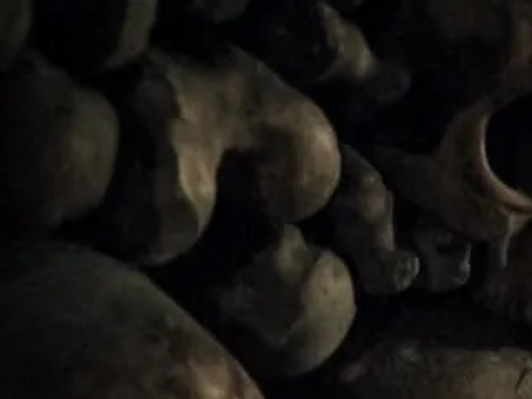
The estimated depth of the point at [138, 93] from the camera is twenty-eight inches.
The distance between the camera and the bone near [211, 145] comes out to twenty-nine inches.
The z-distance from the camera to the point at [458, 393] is thirty-one inches.
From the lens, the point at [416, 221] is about thirty-two inches away.
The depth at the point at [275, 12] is thirty inches.
